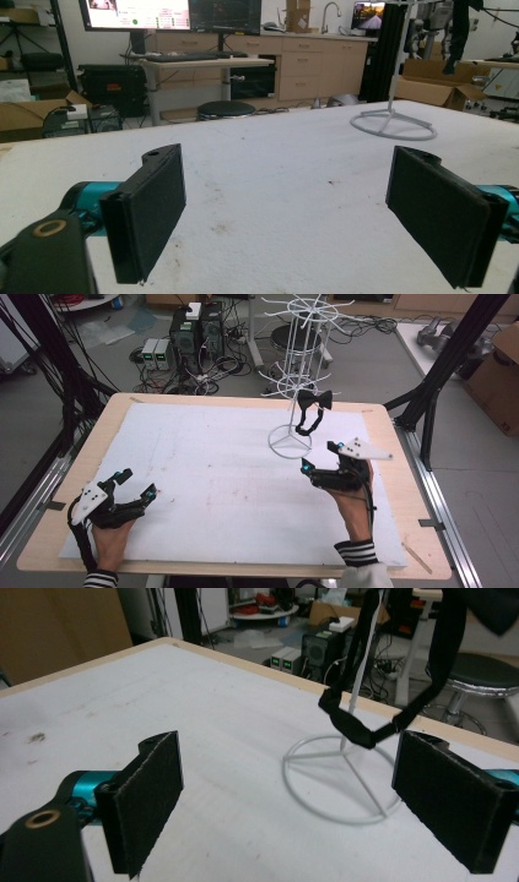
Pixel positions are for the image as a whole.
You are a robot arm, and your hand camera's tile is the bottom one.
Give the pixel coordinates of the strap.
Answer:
(444, 659)

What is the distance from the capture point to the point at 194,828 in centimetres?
25.7

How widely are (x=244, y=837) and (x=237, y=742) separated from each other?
0.139m

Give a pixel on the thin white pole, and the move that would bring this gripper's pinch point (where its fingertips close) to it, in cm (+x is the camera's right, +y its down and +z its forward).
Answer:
(360,674), offset (8.4, -6.2, 13.1)

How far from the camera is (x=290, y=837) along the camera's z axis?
248 mm

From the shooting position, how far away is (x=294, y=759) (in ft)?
1.078

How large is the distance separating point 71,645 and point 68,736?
65.38 inches

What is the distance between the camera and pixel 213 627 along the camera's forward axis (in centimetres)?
264.2

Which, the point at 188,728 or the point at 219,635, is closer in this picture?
the point at 188,728

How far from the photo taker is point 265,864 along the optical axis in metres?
0.229

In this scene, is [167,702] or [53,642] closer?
[167,702]

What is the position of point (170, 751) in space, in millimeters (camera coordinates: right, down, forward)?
(-31, 6, 92)

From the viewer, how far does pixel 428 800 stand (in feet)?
0.275

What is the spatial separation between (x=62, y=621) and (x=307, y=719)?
5.979ft

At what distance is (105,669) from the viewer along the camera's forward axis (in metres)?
0.555

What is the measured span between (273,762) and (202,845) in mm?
128

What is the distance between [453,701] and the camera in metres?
1.246

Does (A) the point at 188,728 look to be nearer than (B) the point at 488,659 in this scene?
Yes

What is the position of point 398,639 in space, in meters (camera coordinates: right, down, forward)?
(1.372, -0.944, 2.605)
